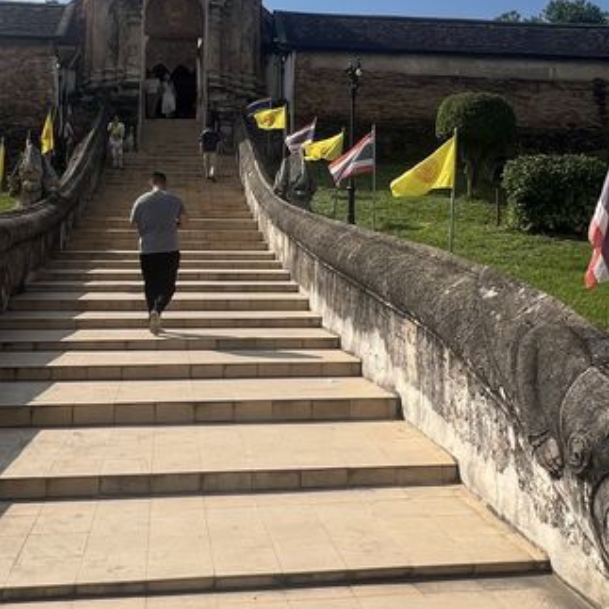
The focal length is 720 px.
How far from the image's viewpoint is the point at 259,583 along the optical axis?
3095 mm

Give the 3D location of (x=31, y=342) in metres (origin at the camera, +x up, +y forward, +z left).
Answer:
(-0.30, 6.08, 2.32)

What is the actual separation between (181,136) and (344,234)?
13.9 metres

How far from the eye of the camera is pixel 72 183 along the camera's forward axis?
459 inches

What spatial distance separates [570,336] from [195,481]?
2.05m

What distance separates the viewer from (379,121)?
2373 centimetres

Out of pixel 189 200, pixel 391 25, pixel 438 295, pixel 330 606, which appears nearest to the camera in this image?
pixel 330 606

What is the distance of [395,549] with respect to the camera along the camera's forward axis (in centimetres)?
337

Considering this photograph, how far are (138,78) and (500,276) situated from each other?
760 inches

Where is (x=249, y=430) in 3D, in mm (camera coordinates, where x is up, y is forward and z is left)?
(-776, 4739, 358)

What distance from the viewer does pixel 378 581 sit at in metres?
3.18

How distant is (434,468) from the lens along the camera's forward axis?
4141 mm

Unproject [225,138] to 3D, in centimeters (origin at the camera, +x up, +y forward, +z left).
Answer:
(434, 1811, 207)

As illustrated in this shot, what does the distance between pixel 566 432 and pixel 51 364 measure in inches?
154

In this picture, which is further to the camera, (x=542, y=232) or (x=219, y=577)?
(x=542, y=232)

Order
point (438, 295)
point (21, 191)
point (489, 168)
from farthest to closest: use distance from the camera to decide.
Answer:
point (489, 168) → point (21, 191) → point (438, 295)

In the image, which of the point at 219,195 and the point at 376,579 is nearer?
the point at 376,579

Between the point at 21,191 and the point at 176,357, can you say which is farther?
the point at 21,191

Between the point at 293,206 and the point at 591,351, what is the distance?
6.76 meters

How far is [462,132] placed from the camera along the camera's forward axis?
55.8 feet

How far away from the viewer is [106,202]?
12895 mm

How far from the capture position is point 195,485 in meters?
3.95

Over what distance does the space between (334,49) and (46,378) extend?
67.6 feet
